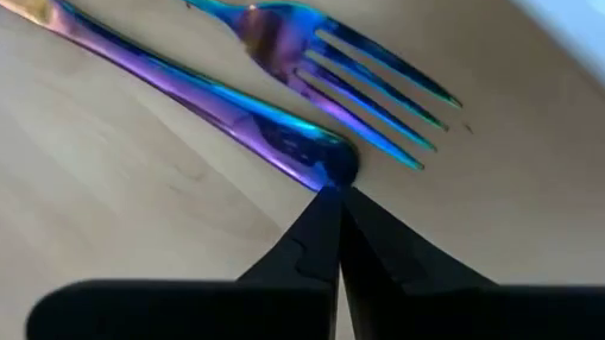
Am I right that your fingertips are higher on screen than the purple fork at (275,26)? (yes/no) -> No.
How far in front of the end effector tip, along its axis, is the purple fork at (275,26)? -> 0.024 m.
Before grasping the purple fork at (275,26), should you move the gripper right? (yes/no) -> No.
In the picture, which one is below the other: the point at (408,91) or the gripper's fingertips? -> The gripper's fingertips.
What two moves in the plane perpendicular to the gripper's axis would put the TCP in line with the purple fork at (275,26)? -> Left: 0.019 m, then up: 0.045 m.
